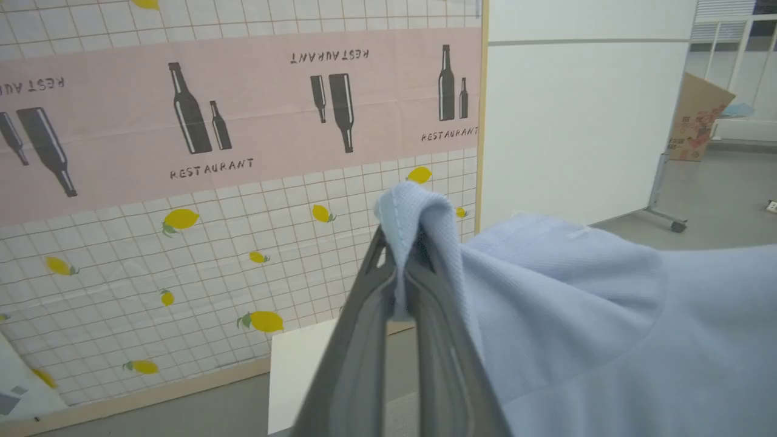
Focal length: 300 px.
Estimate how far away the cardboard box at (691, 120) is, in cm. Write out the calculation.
Actual span: about 49.9 cm
Opposite edges: (672, 159), (711, 82)
Span in the image = sqrt((711 - 672)^2 + (159 - 82)^2) = 86 px
Depth = focal length * actual span / span in the image = 300 * 49.9 / 86 = 174.1 cm
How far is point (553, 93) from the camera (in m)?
1.03
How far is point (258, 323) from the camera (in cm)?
80.8
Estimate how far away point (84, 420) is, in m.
0.76
